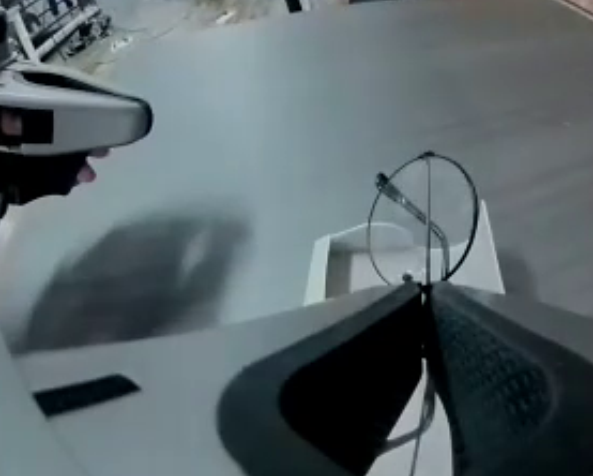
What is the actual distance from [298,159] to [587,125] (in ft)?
0.885

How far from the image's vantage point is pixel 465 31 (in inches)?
13.47

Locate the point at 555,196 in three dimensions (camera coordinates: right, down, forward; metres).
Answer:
(0.180, -0.020, 0.181)

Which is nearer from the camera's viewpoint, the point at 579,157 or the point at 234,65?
the point at 579,157

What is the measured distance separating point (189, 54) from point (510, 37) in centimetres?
48.4

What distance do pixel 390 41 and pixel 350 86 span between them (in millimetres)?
122

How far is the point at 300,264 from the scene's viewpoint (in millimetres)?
220

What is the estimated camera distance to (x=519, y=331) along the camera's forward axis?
0.069 meters

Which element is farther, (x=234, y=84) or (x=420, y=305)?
(x=234, y=84)

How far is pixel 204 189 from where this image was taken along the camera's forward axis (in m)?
0.284

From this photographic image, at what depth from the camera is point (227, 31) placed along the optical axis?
0.497 m

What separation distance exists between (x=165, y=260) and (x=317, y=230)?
0.112 metres

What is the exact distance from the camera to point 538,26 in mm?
311

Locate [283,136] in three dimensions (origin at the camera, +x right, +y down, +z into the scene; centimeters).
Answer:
(-1.5, -9.0, 29.7)

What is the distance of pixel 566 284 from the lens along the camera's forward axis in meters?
0.152

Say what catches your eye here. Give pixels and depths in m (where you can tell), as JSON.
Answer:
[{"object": "glasses", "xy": [427, 209]}, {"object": "case", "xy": [352, 260], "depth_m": 0.201}]

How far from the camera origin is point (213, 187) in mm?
282

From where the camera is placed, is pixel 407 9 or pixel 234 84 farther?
pixel 407 9
